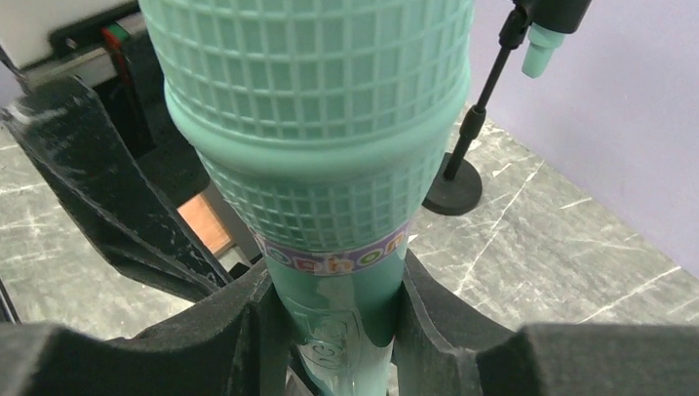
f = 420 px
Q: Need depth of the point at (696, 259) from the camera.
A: 569 mm
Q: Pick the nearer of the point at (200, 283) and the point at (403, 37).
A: The point at (403, 37)
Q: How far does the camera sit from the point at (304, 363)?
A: 135 mm
